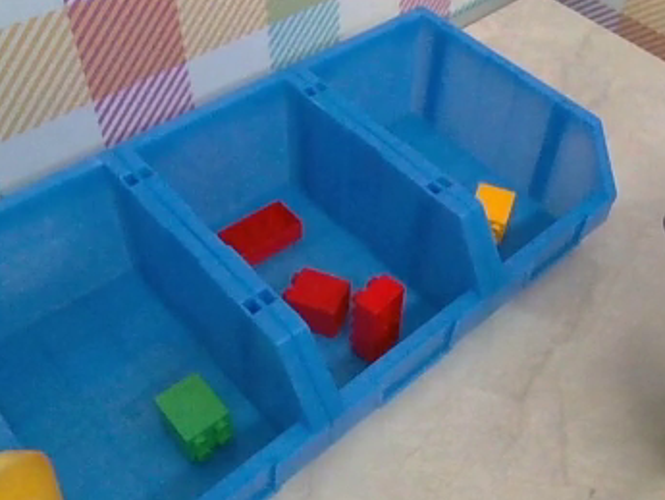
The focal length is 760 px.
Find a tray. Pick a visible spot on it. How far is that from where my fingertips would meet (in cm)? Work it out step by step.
Where the fingertips would meet: pixel (437, 492), depth ~ 9.3 cm
Tray: pixel (18, 232), depth ~ 48.9 cm
Ahead = object depth - fingertip depth = 48.9 - 9.3 = 39.6 cm
Right of the fingertips ~ -26.9 cm
Down from the fingertips ~ -1.7 cm
Total distance = sqrt(ahead**2 + right**2 + down**2) = sqrt(39.6**2 + (-26.9)**2 + (-1.7)**2) = 47.9 cm
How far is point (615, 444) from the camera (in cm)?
53.1
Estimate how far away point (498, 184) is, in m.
0.692
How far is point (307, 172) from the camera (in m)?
0.637
